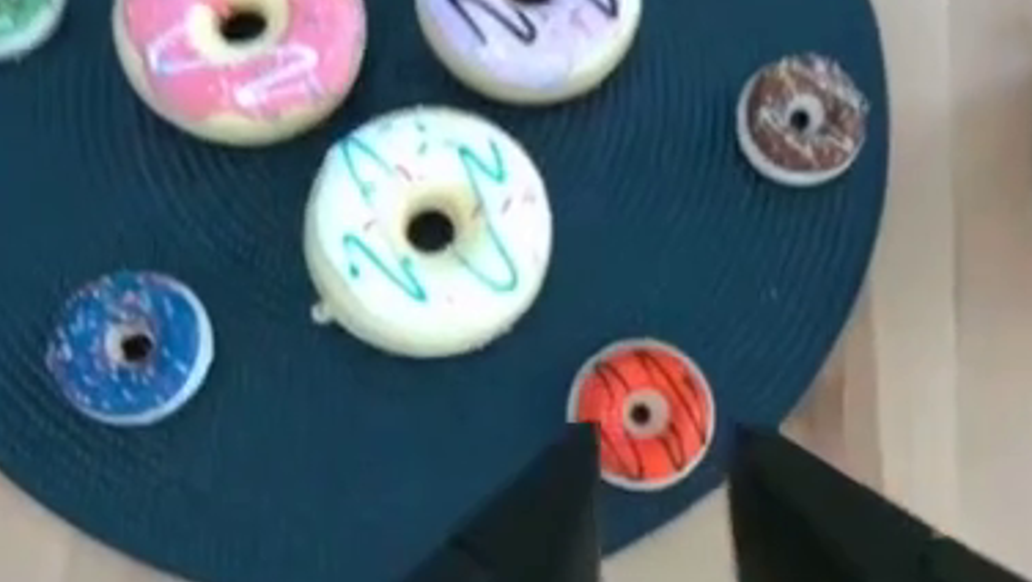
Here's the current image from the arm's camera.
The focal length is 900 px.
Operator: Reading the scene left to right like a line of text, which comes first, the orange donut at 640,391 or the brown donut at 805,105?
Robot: The orange donut.
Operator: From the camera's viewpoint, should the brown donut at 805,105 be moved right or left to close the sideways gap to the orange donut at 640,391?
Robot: Left.
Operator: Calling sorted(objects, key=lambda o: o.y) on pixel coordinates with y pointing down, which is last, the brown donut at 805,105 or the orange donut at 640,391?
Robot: The orange donut.
